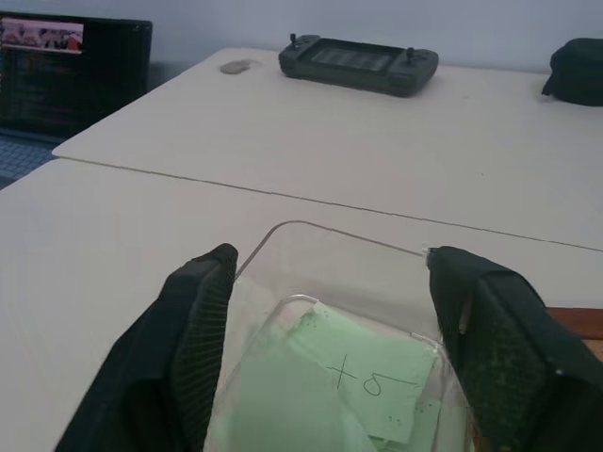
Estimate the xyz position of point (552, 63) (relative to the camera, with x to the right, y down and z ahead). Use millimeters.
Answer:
(302, -197, 440)

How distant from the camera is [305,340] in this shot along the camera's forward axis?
18.2 cm

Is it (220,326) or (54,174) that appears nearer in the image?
(220,326)

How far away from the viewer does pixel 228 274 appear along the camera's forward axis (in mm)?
94

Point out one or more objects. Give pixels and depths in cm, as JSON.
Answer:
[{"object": "green note", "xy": [363, 378], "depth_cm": 16.6}]

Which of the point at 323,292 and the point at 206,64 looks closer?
the point at 323,292

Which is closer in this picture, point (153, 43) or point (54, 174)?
point (54, 174)

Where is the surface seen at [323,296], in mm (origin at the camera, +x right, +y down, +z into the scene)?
(12, 39, 208)

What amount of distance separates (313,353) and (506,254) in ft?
0.487

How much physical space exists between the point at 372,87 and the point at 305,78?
95 mm

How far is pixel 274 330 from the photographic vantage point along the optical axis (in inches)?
7.38

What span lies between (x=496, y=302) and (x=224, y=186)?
261 millimetres

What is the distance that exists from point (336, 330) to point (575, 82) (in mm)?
439

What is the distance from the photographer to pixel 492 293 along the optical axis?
6.8 centimetres

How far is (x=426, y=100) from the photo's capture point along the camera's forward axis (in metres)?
0.449

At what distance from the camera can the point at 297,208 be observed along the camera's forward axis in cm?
27.9

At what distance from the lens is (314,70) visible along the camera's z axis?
0.485 metres

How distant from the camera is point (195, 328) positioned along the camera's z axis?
0.065m
